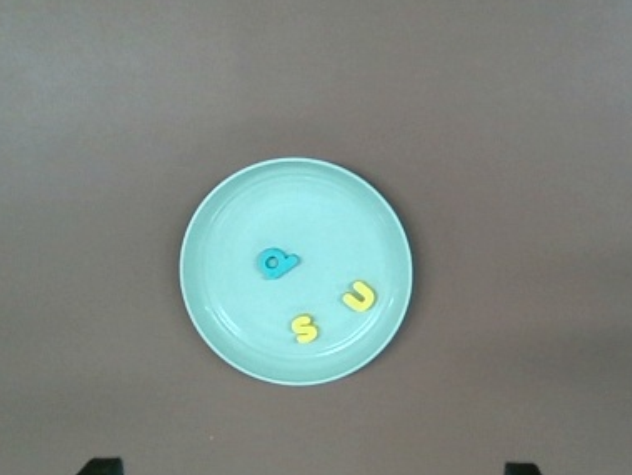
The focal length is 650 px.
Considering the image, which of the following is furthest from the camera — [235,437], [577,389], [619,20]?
[235,437]

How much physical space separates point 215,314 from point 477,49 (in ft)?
1.057

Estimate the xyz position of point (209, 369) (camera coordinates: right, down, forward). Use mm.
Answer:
(-98, 122, 602)

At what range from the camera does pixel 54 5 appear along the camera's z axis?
0.561 meters

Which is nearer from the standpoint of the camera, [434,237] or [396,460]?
[434,237]

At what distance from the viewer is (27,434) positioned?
0.630 meters

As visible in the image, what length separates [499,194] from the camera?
0.552 m

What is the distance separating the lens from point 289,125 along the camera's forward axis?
559mm

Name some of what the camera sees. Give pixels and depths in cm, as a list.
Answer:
- green plate (225, 300): 58.1 cm

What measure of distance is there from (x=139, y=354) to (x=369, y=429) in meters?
0.224

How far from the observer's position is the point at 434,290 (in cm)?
57.1

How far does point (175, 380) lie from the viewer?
1.992 ft

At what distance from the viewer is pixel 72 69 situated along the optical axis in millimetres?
568

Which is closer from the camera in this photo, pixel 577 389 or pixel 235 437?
pixel 577 389

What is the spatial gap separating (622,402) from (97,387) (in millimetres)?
487

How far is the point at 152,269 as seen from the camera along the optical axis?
59.1 centimetres

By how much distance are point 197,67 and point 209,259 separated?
0.164 m

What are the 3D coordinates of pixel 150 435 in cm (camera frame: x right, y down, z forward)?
(-15.5, 18.8, 61.9)
